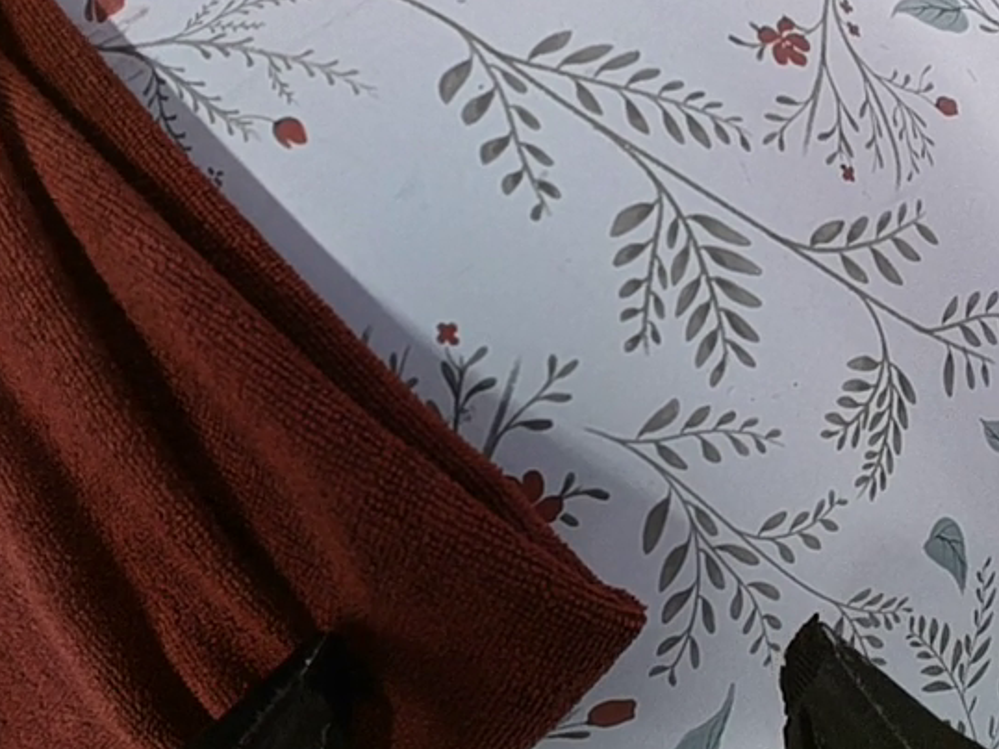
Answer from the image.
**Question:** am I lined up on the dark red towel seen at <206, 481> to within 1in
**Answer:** no

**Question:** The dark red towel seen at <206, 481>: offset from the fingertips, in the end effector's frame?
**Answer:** left 2.3in; up 1.2in; forward 0.3in

